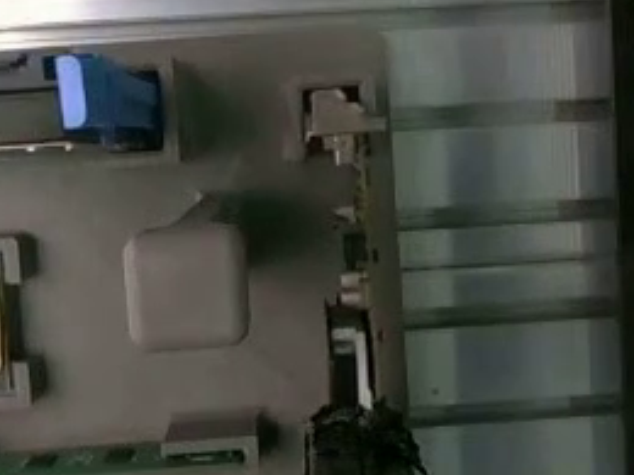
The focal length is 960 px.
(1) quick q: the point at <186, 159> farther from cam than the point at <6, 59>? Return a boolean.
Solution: true
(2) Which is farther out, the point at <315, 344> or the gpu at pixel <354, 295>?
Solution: The point at <315, 344> is further away.
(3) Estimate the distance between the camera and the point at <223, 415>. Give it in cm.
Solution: Roughly 38.3 centimeters.
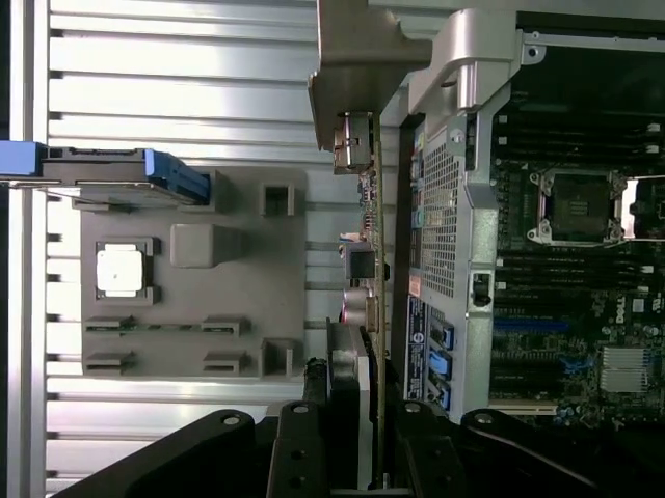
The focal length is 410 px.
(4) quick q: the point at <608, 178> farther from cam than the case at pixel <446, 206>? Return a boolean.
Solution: true
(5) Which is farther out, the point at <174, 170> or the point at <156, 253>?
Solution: The point at <156, 253> is further away.
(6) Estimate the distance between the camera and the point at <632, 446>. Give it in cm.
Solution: Roughly 37.8 centimeters.
